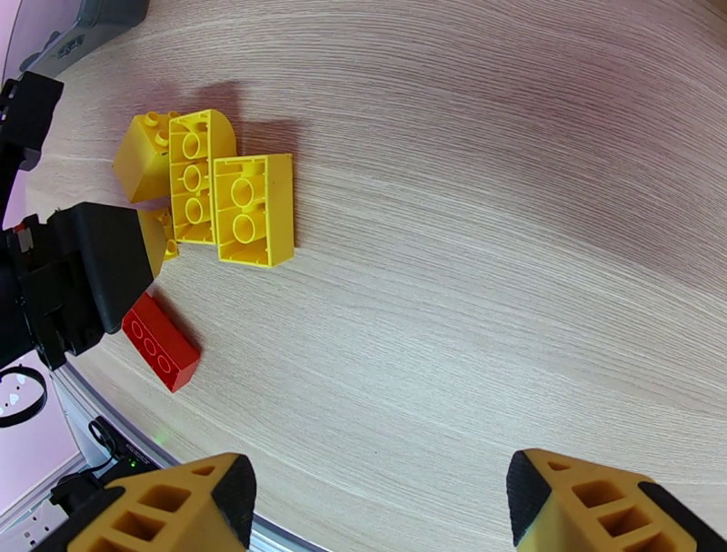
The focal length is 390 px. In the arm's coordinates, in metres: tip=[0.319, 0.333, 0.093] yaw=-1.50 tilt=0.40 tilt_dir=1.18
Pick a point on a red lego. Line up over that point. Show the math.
Red lego: pixel (161, 343)
Where the gripper would land: (448, 343)
Offset right in the picture ~ -0.175 m
Offset up in the picture ~ -0.026 m
Picture right, in the arm's axes = (cos(yaw), sin(yaw)) = (cos(-1.50), sin(-1.50)) = (0.071, -0.997)
Picture up, in the arm's axes = (-sin(yaw), cos(yaw)) = (0.997, 0.071)
Move = offset right * picture right + offset up * picture up = -0.175 * (0.071, -0.997) + (-0.026) * (0.997, 0.071) = (-0.038, 0.173) m
Goal = tip + move = (0.319, 0.333) + (-0.038, 0.173) = (0.281, 0.506) m
Length of the move = sqrt((-0.038)**2 + 0.173**2) = 0.177 m
Already lined up (within 0.02 m)? 0.177 >= 0.02, so no
